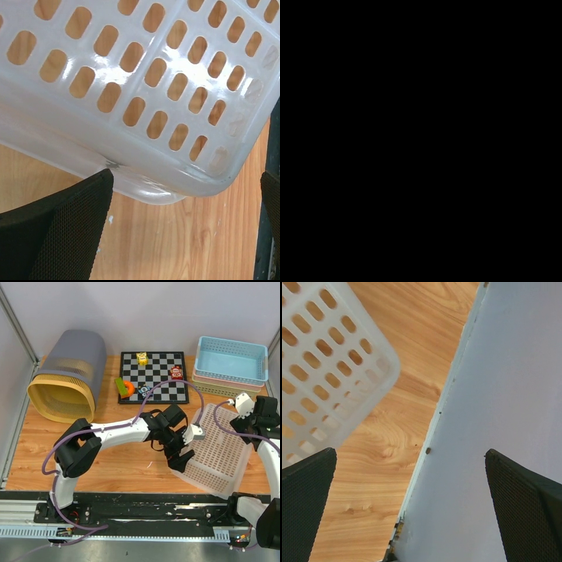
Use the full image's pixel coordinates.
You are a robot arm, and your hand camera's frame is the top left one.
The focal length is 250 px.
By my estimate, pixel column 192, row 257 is 21.6cm from the camera.
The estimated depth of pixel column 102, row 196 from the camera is 13.6cm.
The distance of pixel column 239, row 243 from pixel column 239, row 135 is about 13.7cm.
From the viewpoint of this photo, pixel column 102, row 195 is 13.5cm away.
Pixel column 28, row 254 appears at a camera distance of 7.7cm.
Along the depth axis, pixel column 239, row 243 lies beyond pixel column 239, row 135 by 8.6cm.
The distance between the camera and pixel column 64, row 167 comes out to 18.7cm.
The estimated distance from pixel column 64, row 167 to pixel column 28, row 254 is 11.3cm.
